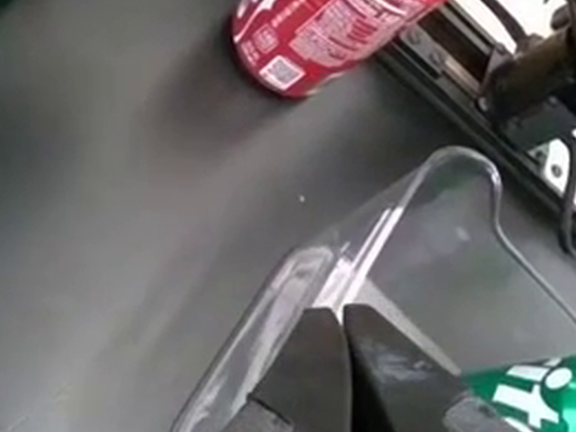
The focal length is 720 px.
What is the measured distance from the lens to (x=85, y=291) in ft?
0.984

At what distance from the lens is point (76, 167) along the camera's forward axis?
314 mm

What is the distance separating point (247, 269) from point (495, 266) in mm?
180

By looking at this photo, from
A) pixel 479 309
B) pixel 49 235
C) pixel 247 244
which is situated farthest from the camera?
pixel 479 309

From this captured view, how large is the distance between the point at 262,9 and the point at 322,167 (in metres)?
0.092

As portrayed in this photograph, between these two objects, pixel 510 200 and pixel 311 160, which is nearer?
pixel 311 160

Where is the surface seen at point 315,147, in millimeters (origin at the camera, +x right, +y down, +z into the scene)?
(15, -38, 398)

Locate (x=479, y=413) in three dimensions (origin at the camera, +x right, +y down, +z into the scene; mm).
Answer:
(19, 20, 72)

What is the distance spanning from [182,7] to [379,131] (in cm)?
13.7

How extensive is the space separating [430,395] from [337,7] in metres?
0.269

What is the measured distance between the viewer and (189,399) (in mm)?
311

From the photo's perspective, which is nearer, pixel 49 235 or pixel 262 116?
pixel 49 235

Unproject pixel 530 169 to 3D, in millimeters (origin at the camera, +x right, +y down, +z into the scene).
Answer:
(160, -31, 478)

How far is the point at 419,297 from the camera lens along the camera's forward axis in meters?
0.405

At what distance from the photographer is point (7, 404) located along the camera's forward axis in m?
0.269

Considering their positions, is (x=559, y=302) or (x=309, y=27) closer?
(x=309, y=27)

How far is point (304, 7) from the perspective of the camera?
329mm

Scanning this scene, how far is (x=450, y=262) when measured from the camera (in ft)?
1.400

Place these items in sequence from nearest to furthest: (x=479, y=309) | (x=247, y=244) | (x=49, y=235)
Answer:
(x=49, y=235), (x=247, y=244), (x=479, y=309)

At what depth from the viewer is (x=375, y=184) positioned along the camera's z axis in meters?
0.416

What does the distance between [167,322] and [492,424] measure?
26.0 centimetres

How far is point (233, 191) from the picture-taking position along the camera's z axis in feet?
1.176

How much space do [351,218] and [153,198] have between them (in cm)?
9.7
